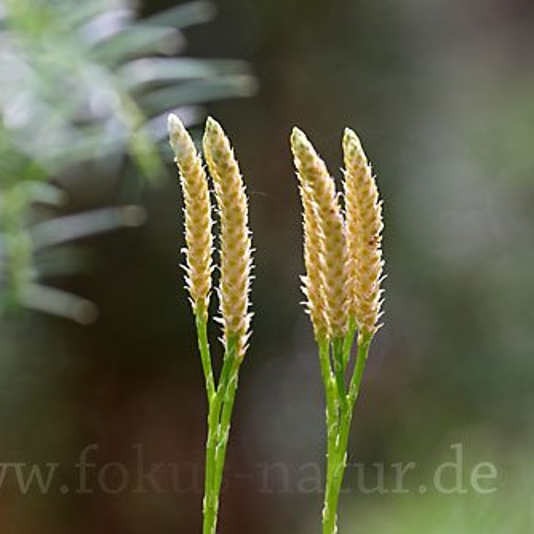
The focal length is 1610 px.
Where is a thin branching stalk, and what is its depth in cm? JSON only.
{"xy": [231, 331], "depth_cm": 17.3}
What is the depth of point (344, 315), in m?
0.173
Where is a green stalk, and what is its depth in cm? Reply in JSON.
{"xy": [210, 514], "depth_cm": 17.1}
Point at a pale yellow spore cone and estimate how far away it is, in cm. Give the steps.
Pixel: (231, 235)
Edge pixels: (216, 122), (242, 355)
Apparent size = sqrt((242 - 216)**2 + (355 - 122)**2) = 234 px
True size ~ 2.5 cm
Distance = focal length * true size / apparent size = 1610 * 2.5 / 234 = 17.2 cm
